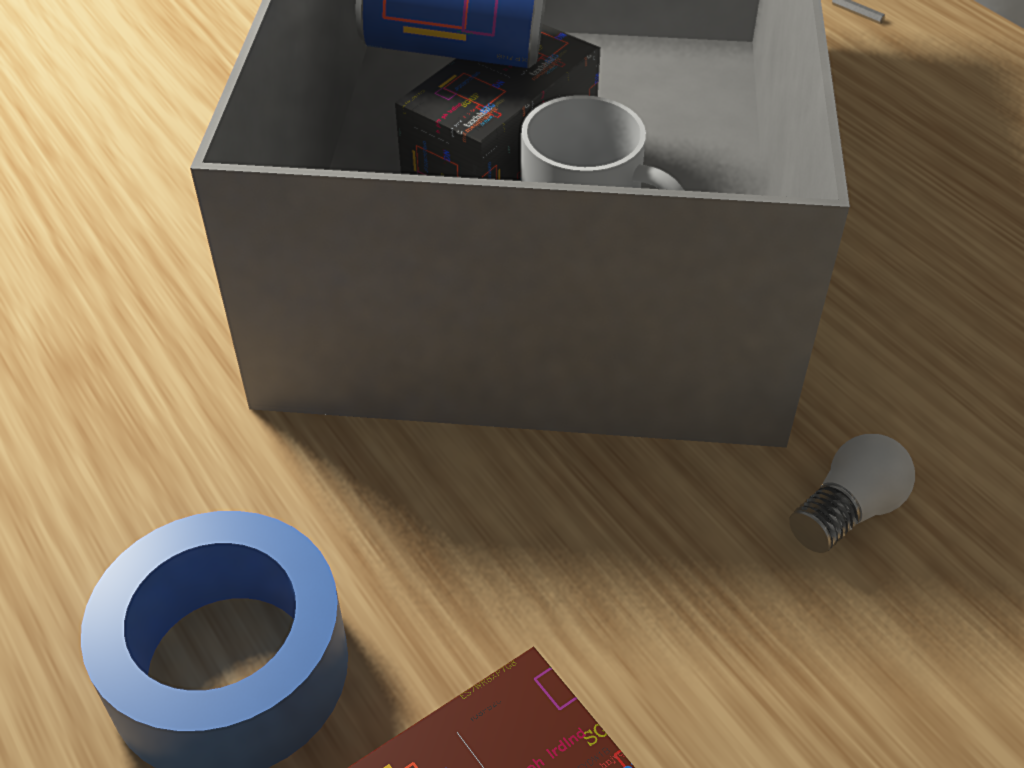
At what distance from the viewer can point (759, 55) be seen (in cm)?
88.5

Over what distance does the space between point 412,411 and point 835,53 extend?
472 millimetres

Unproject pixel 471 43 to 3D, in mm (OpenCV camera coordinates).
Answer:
(-24, -204, 736)

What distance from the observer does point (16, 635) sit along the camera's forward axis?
596mm

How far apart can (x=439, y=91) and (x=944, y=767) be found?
0.472m

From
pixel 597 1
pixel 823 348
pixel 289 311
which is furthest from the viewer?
pixel 597 1

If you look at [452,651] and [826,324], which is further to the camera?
[826,324]

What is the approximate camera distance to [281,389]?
2.221 ft

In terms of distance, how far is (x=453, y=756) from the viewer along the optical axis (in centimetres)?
46.6

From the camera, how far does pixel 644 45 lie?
932 millimetres

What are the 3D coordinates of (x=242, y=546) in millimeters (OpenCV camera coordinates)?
(-126, 76, 574)

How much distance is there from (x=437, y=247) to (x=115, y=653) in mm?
234

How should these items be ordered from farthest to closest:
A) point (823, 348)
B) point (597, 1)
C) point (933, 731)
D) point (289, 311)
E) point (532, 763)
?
point (597, 1)
point (823, 348)
point (289, 311)
point (933, 731)
point (532, 763)

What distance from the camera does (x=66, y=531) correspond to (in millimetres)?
637

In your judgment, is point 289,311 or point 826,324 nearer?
point 289,311

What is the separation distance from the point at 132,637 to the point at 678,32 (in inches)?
24.19

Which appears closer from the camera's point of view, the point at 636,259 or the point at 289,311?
the point at 636,259

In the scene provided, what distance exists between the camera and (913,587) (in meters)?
0.613

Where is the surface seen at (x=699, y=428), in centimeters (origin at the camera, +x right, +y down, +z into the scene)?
(10.2, 2.4, 66.8)

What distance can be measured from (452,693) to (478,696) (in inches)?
3.76

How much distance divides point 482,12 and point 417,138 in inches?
3.41

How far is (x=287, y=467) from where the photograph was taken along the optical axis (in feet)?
2.180

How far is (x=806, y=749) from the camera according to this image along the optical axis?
1.824ft
